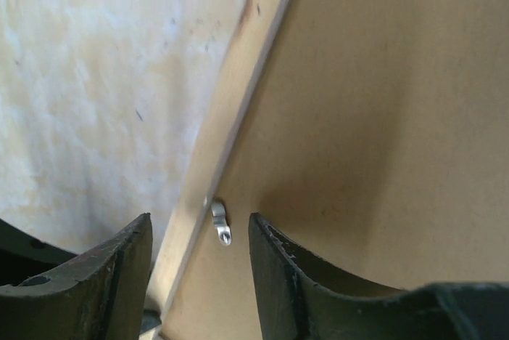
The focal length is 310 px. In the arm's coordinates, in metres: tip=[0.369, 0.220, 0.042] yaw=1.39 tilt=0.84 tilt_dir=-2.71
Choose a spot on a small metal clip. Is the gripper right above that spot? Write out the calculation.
Small metal clip: at (218, 210)
Spot straight below the gripper: (217, 210)
Offset right in the image ≈ 0.000 m
Offset up in the image ≈ 0.000 m
Image right, in the arm's axes = (cos(yaw), sin(yaw)) = (cos(1.39), sin(1.39)) = (0.180, 0.984)
Image up, in the arm's axes = (-sin(yaw), cos(yaw)) = (-0.984, 0.180)
Move = offset right × image right + offset up × image up = 0.000 × (0.180, 0.984) + 0.000 × (-0.984, 0.180) = (0.000, 0.000) m
New position = tip + move = (0.369, 0.220) + (0.000, 0.000) = (0.369, 0.220) m
Length of the move = √(0.000² + 0.000²) = 0.000 m
Lined up (within 0.02 m)? 0.000 < 0.02, so yes
